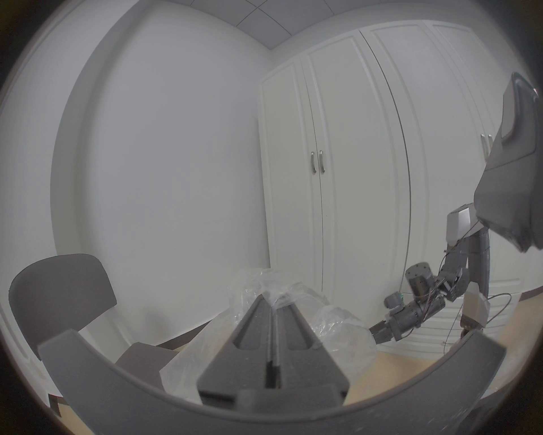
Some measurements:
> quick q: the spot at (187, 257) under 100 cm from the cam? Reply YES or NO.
YES.
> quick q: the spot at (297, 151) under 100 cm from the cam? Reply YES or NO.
YES.
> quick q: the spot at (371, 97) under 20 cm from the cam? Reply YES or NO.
NO.
